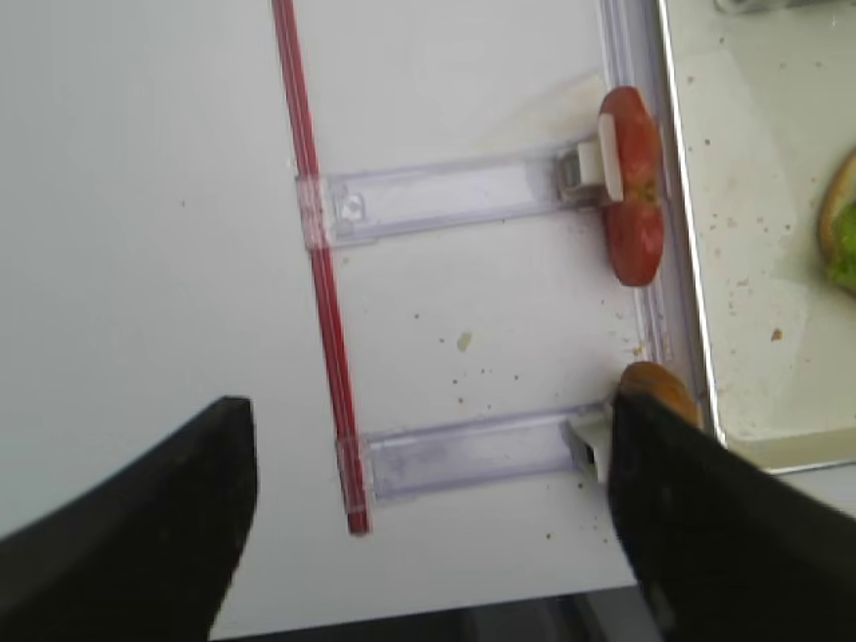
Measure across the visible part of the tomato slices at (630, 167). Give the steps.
True span: about 9.0 cm
Endpoints: (626, 85), (636, 286)
Apparent span = sqrt((636 - 626)^2 + (286 - 85)^2) = 201 px
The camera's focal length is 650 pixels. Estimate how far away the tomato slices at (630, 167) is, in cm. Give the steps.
Depth = focal length * true span / apparent span = 650 * 9.0 / 201 = 29.1 cm
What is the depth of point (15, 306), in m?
0.345
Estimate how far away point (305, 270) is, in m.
0.344
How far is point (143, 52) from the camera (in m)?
0.340
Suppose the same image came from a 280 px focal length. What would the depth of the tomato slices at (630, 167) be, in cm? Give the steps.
Depth = focal length * true span / apparent span = 280 * 9.0 / 201 = 12.5 cm
